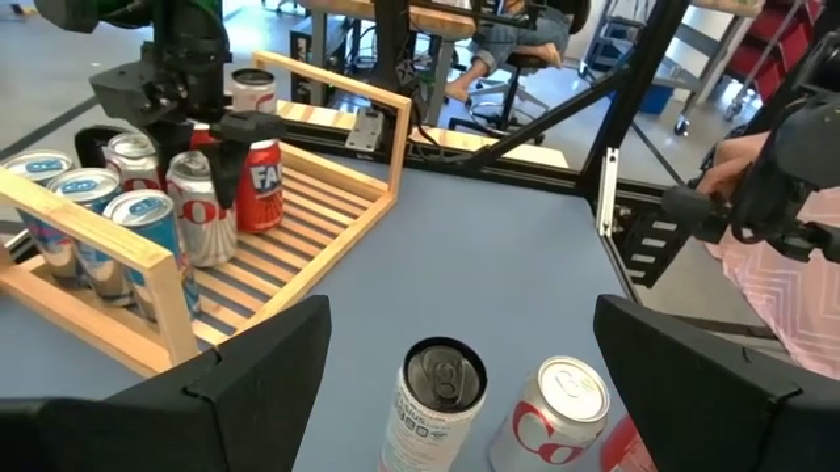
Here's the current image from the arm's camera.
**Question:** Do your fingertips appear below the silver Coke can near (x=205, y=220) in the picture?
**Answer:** yes

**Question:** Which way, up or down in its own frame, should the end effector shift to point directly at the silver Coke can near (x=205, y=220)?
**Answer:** down

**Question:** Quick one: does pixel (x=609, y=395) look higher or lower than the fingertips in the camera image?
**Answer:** lower

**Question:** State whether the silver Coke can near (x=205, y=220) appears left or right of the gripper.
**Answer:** left

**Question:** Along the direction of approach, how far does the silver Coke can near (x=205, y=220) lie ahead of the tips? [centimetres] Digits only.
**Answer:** 32.1

